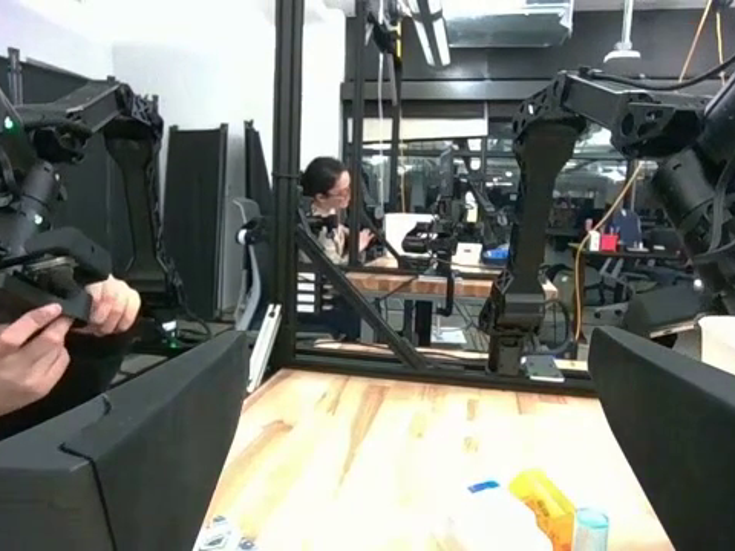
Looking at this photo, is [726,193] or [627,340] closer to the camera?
[627,340]

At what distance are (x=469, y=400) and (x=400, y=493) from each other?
26.6cm

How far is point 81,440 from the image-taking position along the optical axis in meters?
0.063

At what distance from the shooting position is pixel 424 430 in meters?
0.603

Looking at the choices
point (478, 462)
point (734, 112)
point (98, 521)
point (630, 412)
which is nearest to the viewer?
point (98, 521)

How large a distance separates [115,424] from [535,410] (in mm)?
677

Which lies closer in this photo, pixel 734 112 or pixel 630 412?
pixel 630 412

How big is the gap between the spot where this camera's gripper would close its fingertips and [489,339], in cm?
69.6

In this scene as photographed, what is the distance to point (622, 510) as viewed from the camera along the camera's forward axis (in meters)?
0.446

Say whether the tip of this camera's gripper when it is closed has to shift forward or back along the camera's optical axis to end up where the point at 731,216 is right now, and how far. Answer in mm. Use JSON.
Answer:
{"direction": "forward", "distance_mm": 218}

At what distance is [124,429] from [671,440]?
3.28 inches

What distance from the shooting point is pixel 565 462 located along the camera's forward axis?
1.747 feet

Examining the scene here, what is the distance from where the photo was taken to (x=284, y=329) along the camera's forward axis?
817 millimetres

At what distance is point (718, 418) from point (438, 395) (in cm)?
67.0

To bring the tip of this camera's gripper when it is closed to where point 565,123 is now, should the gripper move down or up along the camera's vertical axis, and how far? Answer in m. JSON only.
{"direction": "up", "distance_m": 0.207}

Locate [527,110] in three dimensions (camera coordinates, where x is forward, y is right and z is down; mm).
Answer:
(617, 201, -207)

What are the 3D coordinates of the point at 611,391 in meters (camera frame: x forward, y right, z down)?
(0.097, 0.049, 0.023)

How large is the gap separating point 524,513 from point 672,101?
34.1 cm

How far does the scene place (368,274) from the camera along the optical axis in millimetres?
1852

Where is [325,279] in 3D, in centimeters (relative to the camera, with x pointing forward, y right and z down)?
(84.2, -7.0, 0.6)

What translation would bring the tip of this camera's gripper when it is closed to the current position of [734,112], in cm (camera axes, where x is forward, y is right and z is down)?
(20.7, 22.7, -12.6)

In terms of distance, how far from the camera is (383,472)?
1.667 feet

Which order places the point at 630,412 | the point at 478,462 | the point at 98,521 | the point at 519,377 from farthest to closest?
1. the point at 519,377
2. the point at 478,462
3. the point at 630,412
4. the point at 98,521

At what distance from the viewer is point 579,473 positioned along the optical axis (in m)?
0.511

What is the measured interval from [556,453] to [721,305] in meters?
0.303

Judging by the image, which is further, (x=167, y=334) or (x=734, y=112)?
(x=167, y=334)

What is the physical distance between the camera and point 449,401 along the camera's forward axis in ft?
2.298
